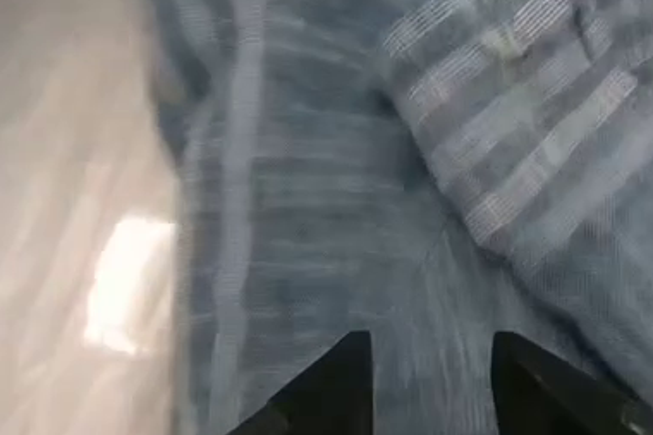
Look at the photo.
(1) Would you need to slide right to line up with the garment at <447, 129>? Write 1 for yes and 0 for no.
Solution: 1
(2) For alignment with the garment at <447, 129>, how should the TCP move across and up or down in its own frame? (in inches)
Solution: 0.4 right / 1.4 up
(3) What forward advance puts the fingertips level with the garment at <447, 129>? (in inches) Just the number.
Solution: 3.4
